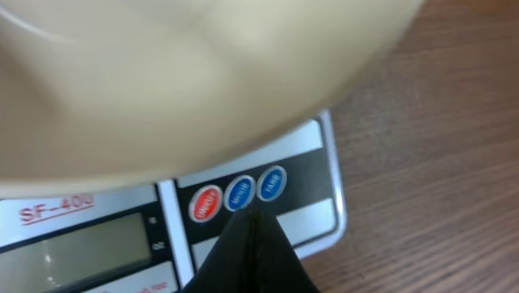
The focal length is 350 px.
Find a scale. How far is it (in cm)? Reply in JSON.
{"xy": [118, 243], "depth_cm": 12.7}
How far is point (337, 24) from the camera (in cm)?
8.6
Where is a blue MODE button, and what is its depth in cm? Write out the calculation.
Location: (273, 178)
Opposite edges: (263, 200), (280, 166)
Apparent size = √((280 - 263)² + (200 - 166)²) = 38 px
True size ≈ 1.6 cm
Distance from the camera = focal length · true size / apparent size = 350 · 1.6 / 38 = 14.7 cm
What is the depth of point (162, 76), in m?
0.107
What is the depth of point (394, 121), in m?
0.194
